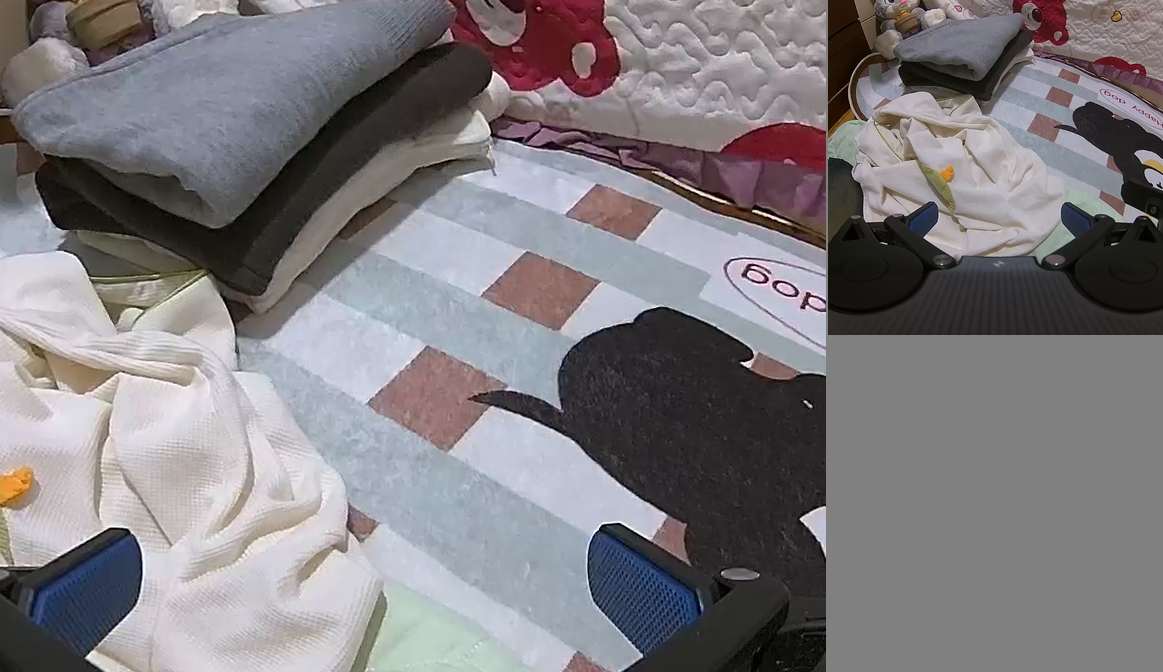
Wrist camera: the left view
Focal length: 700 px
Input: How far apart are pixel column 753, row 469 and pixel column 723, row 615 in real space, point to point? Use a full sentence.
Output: Pixel column 723, row 615 lies at a distance from pixel column 753, row 469 of about 39.1 centimetres.
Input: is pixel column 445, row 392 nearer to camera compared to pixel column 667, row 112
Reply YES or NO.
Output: YES.
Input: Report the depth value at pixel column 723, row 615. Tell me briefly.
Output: Pixel column 723, row 615 sits 7.7 centimetres from the camera.
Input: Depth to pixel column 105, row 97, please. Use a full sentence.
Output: The camera is separated from pixel column 105, row 97 by 54.3 centimetres.
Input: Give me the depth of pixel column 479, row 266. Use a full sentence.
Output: The estimated depth of pixel column 479, row 266 from the camera is 59.1 centimetres.
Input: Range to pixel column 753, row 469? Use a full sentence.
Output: Pixel column 753, row 469 has a depth from the camera of 41.9 centimetres.
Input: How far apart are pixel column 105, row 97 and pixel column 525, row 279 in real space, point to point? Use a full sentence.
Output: The estimated distance from pixel column 525, row 279 to pixel column 105, row 97 is 38.7 centimetres.
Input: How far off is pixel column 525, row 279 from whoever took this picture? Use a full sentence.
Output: From the look of it, pixel column 525, row 279 is 57.3 centimetres from the camera.
